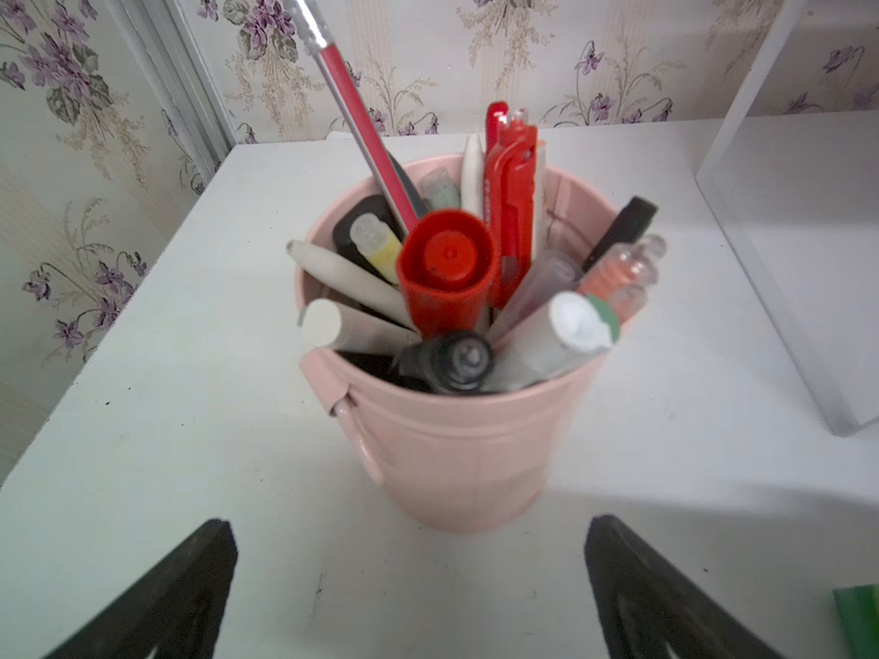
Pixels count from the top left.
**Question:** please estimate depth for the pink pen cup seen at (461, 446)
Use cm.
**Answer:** 9.1 cm from the camera.

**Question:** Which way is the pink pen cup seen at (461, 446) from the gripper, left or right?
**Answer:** Right.

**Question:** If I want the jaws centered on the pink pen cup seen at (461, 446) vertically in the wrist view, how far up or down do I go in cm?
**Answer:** Jog 2.2 cm up.

